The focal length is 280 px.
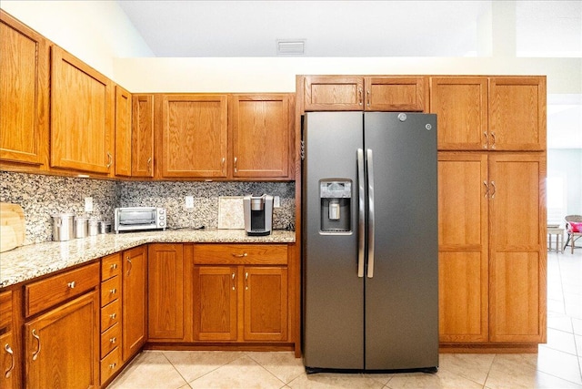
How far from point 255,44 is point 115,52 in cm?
142

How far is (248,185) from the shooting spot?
2803 mm

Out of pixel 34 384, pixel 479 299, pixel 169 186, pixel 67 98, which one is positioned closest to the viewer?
pixel 34 384

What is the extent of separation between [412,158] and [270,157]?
1.18 metres

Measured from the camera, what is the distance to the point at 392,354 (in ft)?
6.27

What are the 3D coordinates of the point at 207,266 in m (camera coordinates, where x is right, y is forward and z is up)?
(-0.66, 2.18, -0.57)

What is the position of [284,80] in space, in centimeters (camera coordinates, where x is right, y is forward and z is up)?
(-7, 272, 112)

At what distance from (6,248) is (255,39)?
2.79 metres

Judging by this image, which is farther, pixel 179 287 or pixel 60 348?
pixel 179 287

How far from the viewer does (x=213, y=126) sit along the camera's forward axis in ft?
8.16

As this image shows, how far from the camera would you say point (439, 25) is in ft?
9.24

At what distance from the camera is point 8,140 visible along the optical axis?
4.58ft

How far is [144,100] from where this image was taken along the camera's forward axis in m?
2.48

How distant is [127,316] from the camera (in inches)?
76.4

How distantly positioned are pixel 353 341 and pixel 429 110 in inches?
71.3

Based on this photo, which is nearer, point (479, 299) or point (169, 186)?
point (479, 299)

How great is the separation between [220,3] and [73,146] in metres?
1.78

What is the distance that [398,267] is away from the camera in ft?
6.28

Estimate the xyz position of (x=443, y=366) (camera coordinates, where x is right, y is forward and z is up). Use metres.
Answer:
(1.13, 2.04, -1.27)

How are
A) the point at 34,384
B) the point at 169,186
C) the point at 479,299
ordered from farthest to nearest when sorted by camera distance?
1. the point at 169,186
2. the point at 479,299
3. the point at 34,384

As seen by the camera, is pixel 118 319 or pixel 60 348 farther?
pixel 118 319

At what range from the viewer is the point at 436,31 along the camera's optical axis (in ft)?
9.52

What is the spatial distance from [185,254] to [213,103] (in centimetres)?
133
